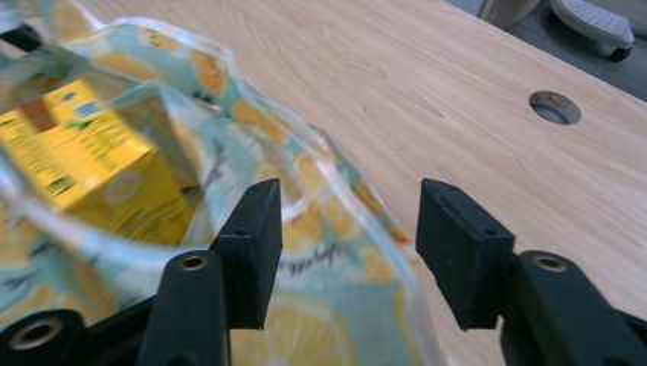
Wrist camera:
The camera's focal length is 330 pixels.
Camera distance of the yellow cardboard carton at (x=92, y=166)?
=> About 0.127 meters
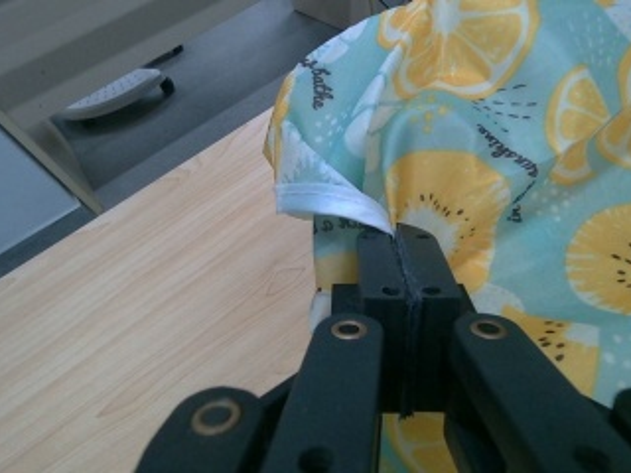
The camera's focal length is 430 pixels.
Camera distance of pixel (x=493, y=324)?
=> About 0.070 meters
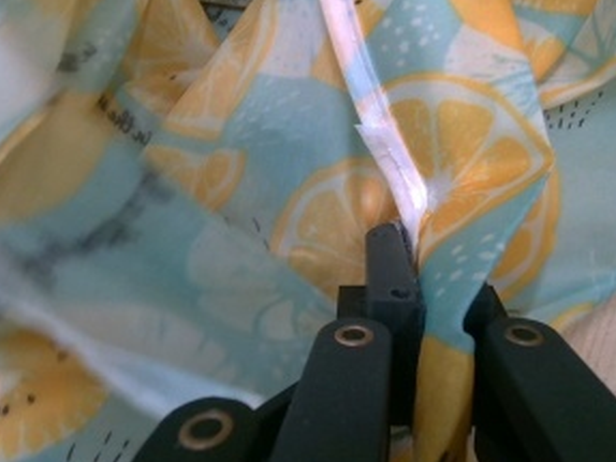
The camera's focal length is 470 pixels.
Camera distance of the cloth at (x=421, y=203)?
=> About 0.094 meters
